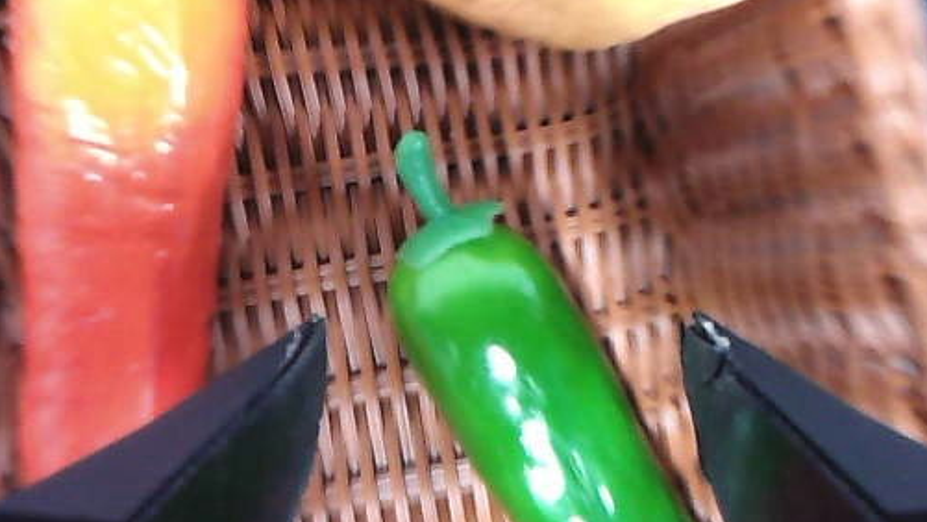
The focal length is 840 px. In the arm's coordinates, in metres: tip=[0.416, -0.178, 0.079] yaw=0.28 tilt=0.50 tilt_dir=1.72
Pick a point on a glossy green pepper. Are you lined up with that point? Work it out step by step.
Glossy green pepper: pixel (541, 415)
Going straight down, the gripper lands at: (504, 363)
Offset right in the picture ≈ 0.007 m
Offset up in the picture ≈ -0.009 m
Picture right, in the arm's axes = (cos(yaw), sin(yaw)) = (cos(0.28), sin(0.28)) = (0.961, 0.276)
Picture up, in the arm's axes = (-sin(yaw), cos(yaw)) = (-0.276, 0.961)
Move = offset right · picture right + offset up · picture up = 0.007 · (0.961, 0.276) + (-0.009) · (-0.276, 0.961) = (0.009, -0.007) m
Goal = tip + move = (0.416, -0.178) + (0.009, -0.007) = (0.425, -0.185) m
Distance to move = √(0.009² + (-0.007)²) = 0.011 m
Lined up (within 0.02 m)? 0.011 < 0.02, so yes
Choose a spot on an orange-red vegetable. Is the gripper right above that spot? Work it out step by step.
Orange-red vegetable: pixel (115, 174)
Going straight down, the gripper lands at: (504, 363)
Offset right in the picture ≈ -0.066 m
Offset up in the picture ≈ 0.032 m
Picture right, in the arm's axes = (cos(yaw), sin(yaw)) = (cos(0.28), sin(0.28)) = (0.961, 0.276)
Picture up, in the arm's axes = (-sin(yaw), cos(yaw)) = (-0.276, 0.961)
Move = offset right · picture right + offset up · picture up = -0.066 · (0.961, 0.276) + 0.032 · (-0.276, 0.961) = (-0.072, 0.013) m
Goal = tip + move = (0.416, -0.178) + (-0.072, 0.013) = (0.344, -0.165) m
Distance to move = √((-0.072)² + 0.013²) = 0.073 m
Lined up (within 0.02 m)? 0.073 ≥ 0.02, so no
